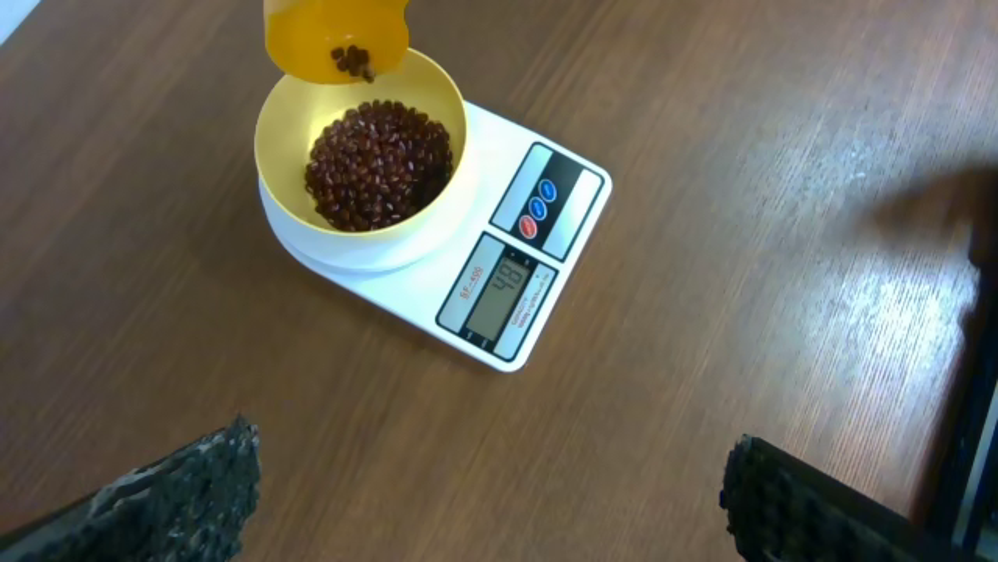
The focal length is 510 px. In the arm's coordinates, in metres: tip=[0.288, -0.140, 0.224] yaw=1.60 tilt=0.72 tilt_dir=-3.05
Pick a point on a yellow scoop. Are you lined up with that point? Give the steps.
Yellow scoop: at (309, 25)
Going straight down, the gripper lands at: (517, 431)
Error right in the picture: about -0.091 m
Error up in the picture: about 0.176 m
Picture right, in the arm's axes = (cos(yaw), sin(yaw)) = (cos(1.60), sin(1.60)) = (-0.029, 1.000)
Picture up, in the arm's axes = (-sin(yaw), cos(yaw)) = (-1.000, -0.029)
Move = error right * picture right + error up * picture up = -0.091 * (-0.029, 1.000) + 0.176 * (-1.000, -0.029) = (-0.173, -0.096) m
Goal = tip + move = (0.288, -0.140) + (-0.173, -0.096) = (0.115, -0.236) m
Length of the move = sqrt((-0.173)^2 + (-0.096)^2) = 0.198 m
Lined up (within 0.02 m)? 0.198 >= 0.02, so no
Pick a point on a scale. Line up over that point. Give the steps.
Scale: at (476, 294)
Going straight down, the gripper lands at: (517, 431)
Error right in the picture: about -0.027 m
Error up in the picture: about 0.084 m
Picture right, in the arm's axes = (cos(yaw), sin(yaw)) = (cos(1.60), sin(1.60)) = (-0.029, 1.000)
Picture up, in the arm's axes = (-sin(yaw), cos(yaw)) = (-1.000, -0.029)
Move = error right * picture right + error up * picture up = -0.027 * (-0.029, 1.000) + 0.084 * (-1.000, -0.029) = (-0.083, -0.029) m
Goal = tip + move = (0.288, -0.140) + (-0.083, -0.029) = (0.205, -0.169) m
Length of the move = sqrt((-0.083)^2 + (-0.029)^2) = 0.088 m
Lined up already (within 0.02 m)? 0.088 >= 0.02, so no
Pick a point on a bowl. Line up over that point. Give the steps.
Bowl: at (303, 106)
Going straight down, the gripper lands at: (517, 431)
Error right in the picture: about -0.130 m
Error up in the picture: about 0.188 m
Picture right, in the arm's axes = (cos(yaw), sin(yaw)) = (cos(1.60), sin(1.60)) = (-0.029, 1.000)
Picture up, in the arm's axes = (-sin(yaw), cos(yaw)) = (-1.000, -0.029)
Move = error right * picture right + error up * picture up = -0.130 * (-0.029, 1.000) + 0.188 * (-1.000, -0.029) = (-0.184, -0.135) m
Goal = tip + move = (0.288, -0.140) + (-0.184, -0.135) = (0.104, -0.275) m
Length of the move = sqrt((-0.184)^2 + (-0.135)^2) = 0.228 m
Lined up already (within 0.02 m)? 0.228 >= 0.02, so no
